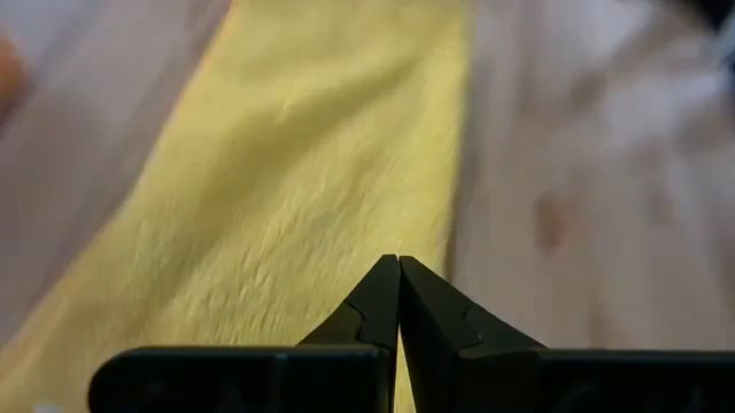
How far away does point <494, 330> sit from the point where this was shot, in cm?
Its depth is about 6.3 cm.
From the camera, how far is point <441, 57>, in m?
Point <441, 57> sits about 0.278 m away.
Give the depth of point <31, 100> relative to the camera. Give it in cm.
Point <31, 100> sits about 16.6 cm away.
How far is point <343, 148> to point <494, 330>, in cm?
16.3 cm or so.
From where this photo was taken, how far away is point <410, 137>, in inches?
Close to 9.2 in.
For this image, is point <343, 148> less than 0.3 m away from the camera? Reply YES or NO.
YES
